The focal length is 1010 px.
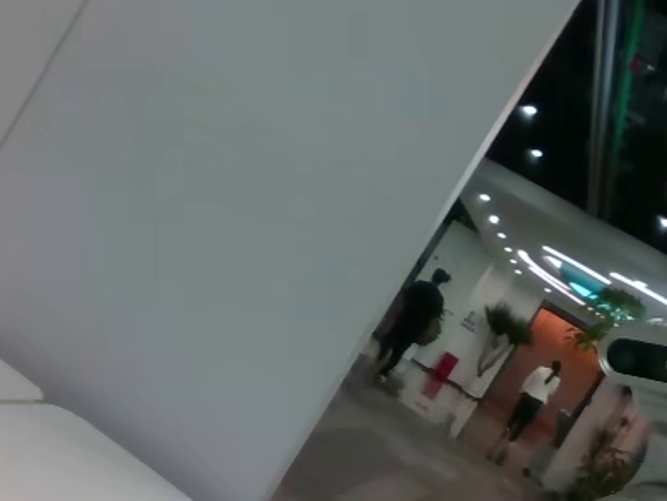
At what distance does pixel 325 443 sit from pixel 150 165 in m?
3.563

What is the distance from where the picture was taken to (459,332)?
5.428 meters

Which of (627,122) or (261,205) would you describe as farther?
(627,122)

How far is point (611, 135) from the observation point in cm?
509.8

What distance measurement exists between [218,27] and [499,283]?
4.705 m

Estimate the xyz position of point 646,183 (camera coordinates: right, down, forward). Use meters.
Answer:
(1.619, -0.345, 5.392)

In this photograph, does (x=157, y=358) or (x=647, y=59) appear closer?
(x=157, y=358)

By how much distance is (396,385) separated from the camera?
5.466m

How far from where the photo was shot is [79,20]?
0.898 meters

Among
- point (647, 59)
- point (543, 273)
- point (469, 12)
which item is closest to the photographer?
point (469, 12)

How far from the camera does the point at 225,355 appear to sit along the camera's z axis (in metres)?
0.848

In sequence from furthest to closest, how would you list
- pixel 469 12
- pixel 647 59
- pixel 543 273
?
pixel 543 273
pixel 647 59
pixel 469 12

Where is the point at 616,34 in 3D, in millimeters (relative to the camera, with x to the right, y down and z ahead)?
(1193, -917, 4401)

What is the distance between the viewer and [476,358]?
540.3cm

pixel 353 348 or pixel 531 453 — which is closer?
pixel 353 348

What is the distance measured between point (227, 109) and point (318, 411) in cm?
26.7

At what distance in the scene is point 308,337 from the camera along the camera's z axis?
83.5 centimetres

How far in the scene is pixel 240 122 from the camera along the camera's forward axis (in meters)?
0.858

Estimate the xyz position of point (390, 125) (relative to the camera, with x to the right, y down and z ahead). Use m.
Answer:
(0.046, -0.102, 0.830)

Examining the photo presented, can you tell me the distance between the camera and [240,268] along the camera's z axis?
850 millimetres

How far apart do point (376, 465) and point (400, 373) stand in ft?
3.261

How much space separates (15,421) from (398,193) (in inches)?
13.62

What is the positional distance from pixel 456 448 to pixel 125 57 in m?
4.833
